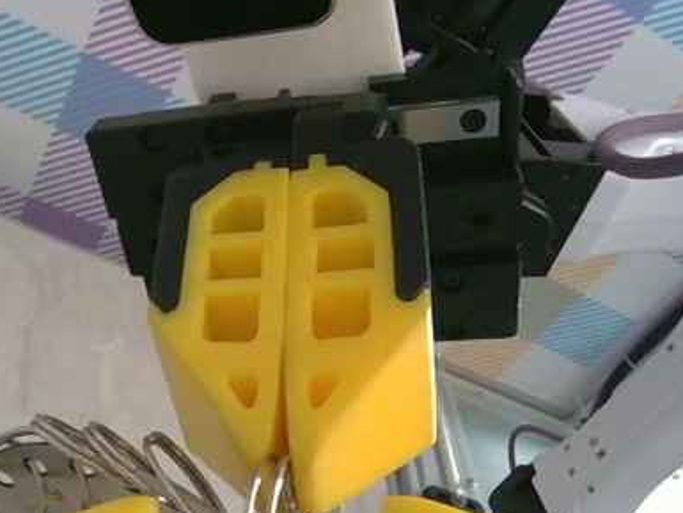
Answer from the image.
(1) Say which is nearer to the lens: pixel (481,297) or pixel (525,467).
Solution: Pixel (481,297) is nearer.
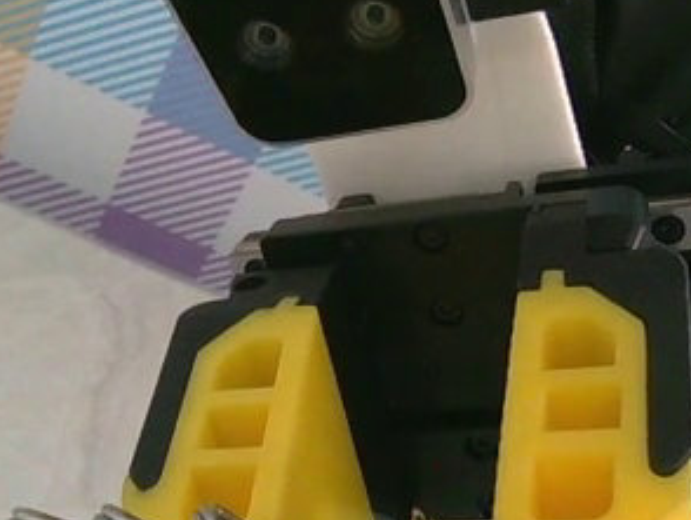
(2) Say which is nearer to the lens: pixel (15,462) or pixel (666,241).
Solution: Pixel (666,241) is nearer.
